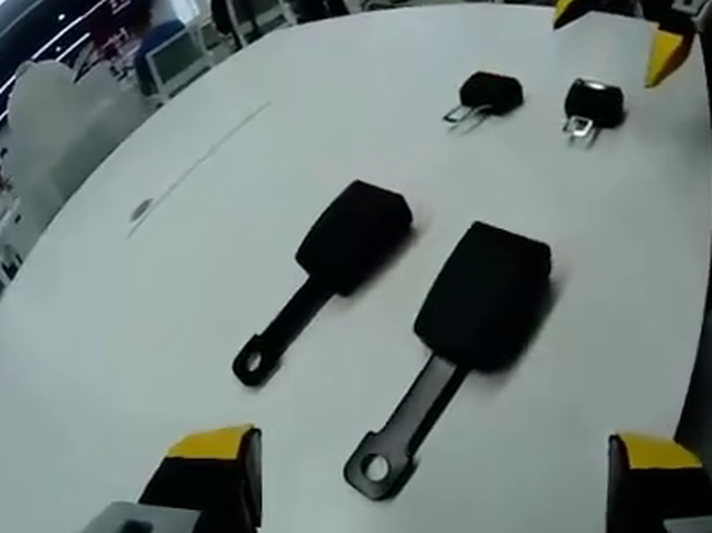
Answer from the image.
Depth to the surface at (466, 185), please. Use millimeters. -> 266mm.
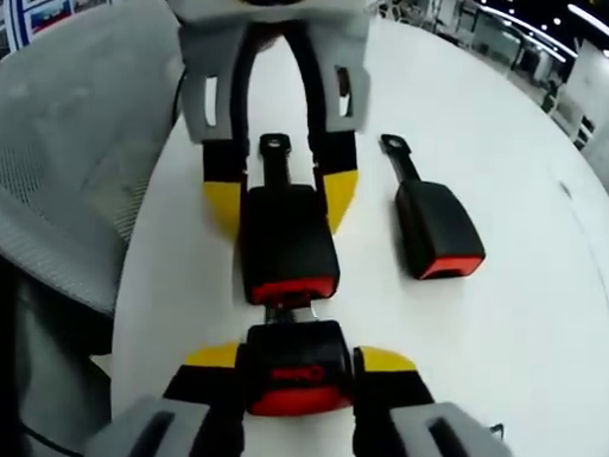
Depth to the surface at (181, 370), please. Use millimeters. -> 72mm.
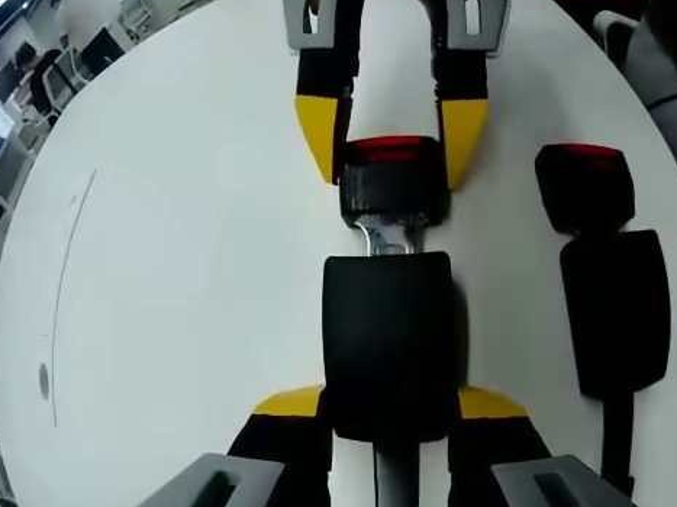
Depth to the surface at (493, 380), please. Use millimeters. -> 118mm.
